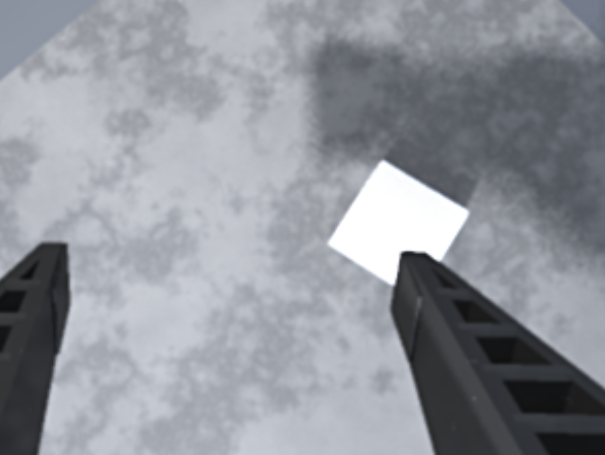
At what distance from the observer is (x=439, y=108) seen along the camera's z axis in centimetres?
42.3

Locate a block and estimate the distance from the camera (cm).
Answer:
(396,221), 37.6 cm

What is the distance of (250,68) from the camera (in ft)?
1.39

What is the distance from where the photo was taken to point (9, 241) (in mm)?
417

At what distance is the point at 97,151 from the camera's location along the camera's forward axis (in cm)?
42.0

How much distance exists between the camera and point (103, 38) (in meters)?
0.42
